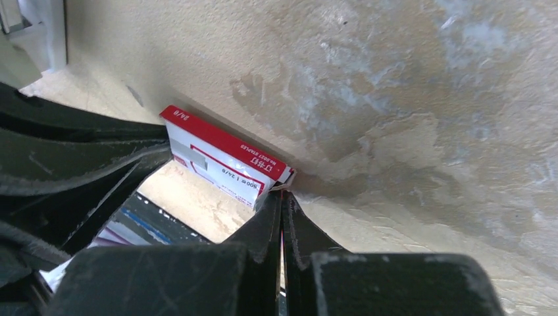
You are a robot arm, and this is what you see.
Q: Sanity check: how long is the small red-and-white box at (x=245, y=171) really? Round it. Reply in plain English.
A: Around 6 cm, longest side.
Q: What distance separates the small red-and-white box at (x=245, y=171) from the camera? Round it. Reply in plain English.
A: It's about 14 cm away.
